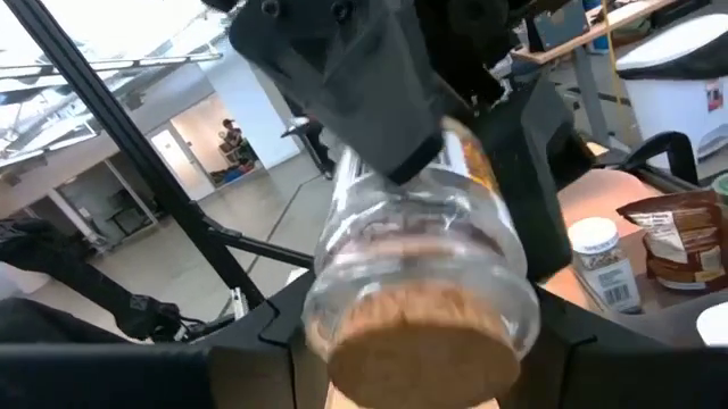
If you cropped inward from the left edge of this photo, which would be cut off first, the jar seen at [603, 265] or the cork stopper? The cork stopper.
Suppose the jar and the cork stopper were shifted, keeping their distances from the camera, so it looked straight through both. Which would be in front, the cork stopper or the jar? The cork stopper.
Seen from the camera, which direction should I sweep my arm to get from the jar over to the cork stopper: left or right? Left.
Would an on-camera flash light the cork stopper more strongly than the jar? Yes.
